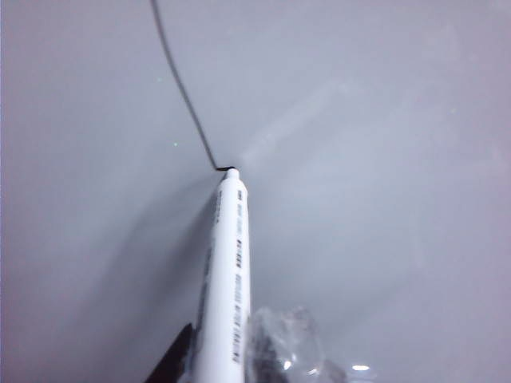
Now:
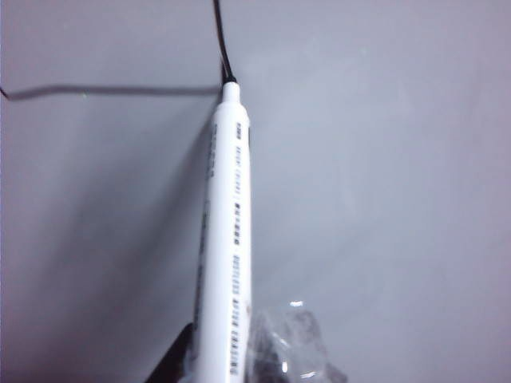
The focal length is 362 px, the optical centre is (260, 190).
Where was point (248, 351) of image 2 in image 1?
moved
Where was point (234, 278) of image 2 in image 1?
moved
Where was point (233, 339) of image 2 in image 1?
moved
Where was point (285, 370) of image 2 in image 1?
moved
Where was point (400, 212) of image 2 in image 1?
out of view
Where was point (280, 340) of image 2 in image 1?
moved
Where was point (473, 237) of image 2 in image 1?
out of view
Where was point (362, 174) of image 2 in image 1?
out of view
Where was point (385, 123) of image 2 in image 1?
out of view
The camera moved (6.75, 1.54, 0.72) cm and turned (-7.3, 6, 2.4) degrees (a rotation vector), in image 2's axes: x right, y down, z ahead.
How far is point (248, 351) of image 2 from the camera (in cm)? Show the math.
Match in image 1: it moved, so can't triangulate
Estimated depth ≈ 8.4 cm
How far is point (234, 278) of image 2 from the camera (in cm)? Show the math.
Match in image 1: it moved, so can't triangulate
Estimated depth ≈ 9.8 cm
